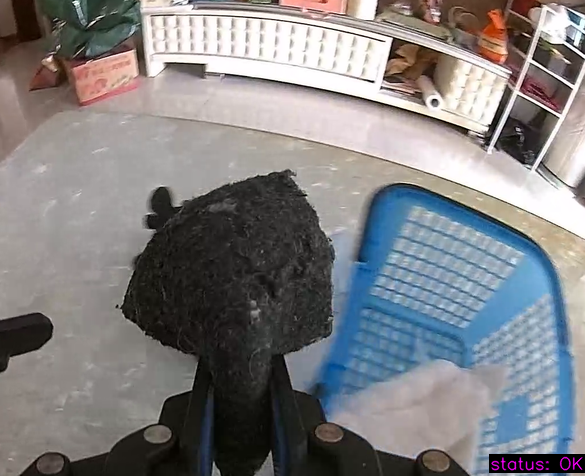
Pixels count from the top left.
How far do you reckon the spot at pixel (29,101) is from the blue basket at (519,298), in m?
2.23 m
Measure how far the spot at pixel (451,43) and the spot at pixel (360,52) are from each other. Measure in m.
0.43 m
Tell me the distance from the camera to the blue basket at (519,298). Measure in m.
0.25 m
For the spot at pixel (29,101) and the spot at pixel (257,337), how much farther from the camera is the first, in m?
1.39 m
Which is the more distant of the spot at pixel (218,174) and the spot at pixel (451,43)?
the spot at pixel (451,43)
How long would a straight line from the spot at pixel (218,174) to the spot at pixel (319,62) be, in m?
1.28 m
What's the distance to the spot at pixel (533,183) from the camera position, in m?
1.47 m
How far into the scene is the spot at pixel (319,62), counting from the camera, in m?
1.47 m
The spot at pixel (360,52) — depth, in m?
1.40 m
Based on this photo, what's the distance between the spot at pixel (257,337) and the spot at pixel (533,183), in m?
1.89 m
